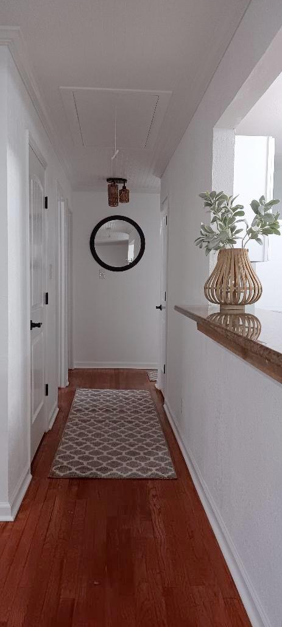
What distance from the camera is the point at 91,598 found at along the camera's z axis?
6.13ft

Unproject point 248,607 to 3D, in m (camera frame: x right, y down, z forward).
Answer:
(0.38, 1.03, 1.78)

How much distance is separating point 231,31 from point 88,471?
245 centimetres

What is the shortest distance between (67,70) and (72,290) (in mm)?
4005

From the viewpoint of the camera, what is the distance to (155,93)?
300 centimetres

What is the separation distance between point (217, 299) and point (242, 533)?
896 mm

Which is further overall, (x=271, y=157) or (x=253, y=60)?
(x=271, y=157)

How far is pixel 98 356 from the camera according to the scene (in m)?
6.67

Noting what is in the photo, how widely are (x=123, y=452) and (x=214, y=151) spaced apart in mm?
2004

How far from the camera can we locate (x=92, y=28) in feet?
7.25

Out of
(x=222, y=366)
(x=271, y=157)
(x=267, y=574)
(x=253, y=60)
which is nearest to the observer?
(x=267, y=574)

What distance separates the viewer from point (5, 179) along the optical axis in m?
2.34

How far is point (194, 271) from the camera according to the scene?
3200 mm

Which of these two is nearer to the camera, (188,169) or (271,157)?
(271,157)

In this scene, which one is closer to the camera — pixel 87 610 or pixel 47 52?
pixel 87 610

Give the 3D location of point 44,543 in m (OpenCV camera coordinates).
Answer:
(-0.43, 1.02, 2.25)

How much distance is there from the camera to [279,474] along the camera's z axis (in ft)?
4.81

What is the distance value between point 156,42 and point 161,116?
108 cm

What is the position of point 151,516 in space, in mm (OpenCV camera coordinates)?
(52, 1014, 2516)

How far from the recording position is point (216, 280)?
6.64ft

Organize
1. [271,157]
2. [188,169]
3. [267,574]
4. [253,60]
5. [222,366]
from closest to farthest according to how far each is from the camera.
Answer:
[267,574] → [253,60] → [222,366] → [271,157] → [188,169]

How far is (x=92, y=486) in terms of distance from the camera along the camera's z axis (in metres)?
2.87

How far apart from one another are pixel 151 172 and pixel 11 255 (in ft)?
10.5
